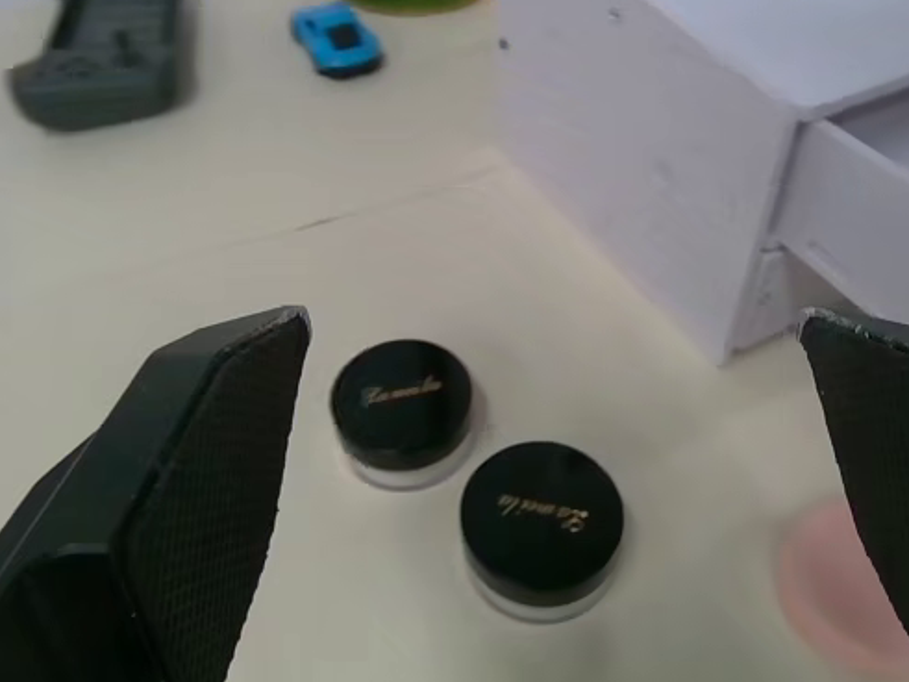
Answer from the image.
How much is the width of the compact at pixel (543,508)? Use centimeters. Roughly is fine.
about 5 centimetres
Please estimate how far the compact at pixel (543,508) lies from the small blue toy car at pixel (341,45). Use centimeters. Roughly is fine.
about 36 centimetres
